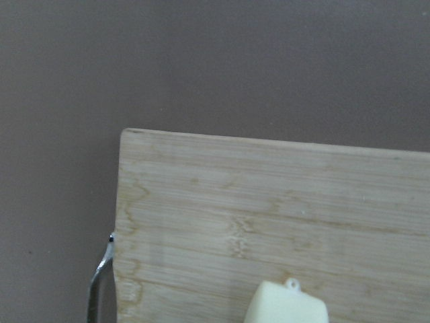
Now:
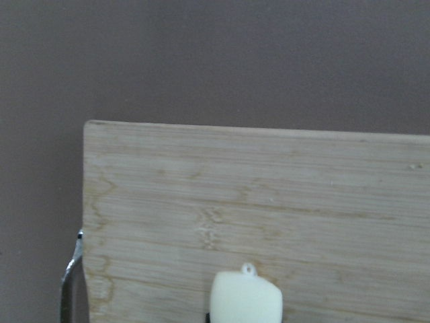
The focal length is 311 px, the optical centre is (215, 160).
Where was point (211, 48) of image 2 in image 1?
[246, 61]
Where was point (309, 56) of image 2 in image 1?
[343, 72]
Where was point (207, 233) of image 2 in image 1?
[238, 241]
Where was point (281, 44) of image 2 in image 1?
[316, 60]
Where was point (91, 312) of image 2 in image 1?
[119, 313]
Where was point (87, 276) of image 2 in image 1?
[116, 278]
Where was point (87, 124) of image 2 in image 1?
[124, 132]
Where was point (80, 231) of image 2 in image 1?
[112, 235]
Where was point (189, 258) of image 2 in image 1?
[218, 266]
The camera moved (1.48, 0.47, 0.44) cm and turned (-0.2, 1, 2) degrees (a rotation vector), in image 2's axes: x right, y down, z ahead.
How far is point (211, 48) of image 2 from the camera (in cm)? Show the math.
Match in image 1: (246, 61)
Lens distortion: small
With the camera's turn undone = (246, 61) rotated by (0.2, -1, -2) degrees = (237, 59)
Disparity in x = 237 - 211 = 26 px
Pixels from centre = 237 - 215 = 22 px
Depth = (focal length * move right - pixels from centre * move ahead) / disparity = (311 * 1.48 - 22 * 0.44) / 26 = (460.28 - 9.68) / 26 = 450.6 / 26 = 17.3 cm
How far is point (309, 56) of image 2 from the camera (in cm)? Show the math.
Match in image 1: (343, 72)
Lens distortion: small
With the camera's turn undone = (343, 72) rotated by (0.2, -1, -2) degrees = (334, 67)
Disparity in x = 334 - 309 = 25 px
Pixels from centre = 334 - 215 = 119 px
Depth = (focal length * move right - pixels from centre * move ahead) / disparity = (311 * 1.48 - 119 * 0.44) / 25 = (460.28 - 52.36) / 25 = 407.92 / 25 = 16.3 cm
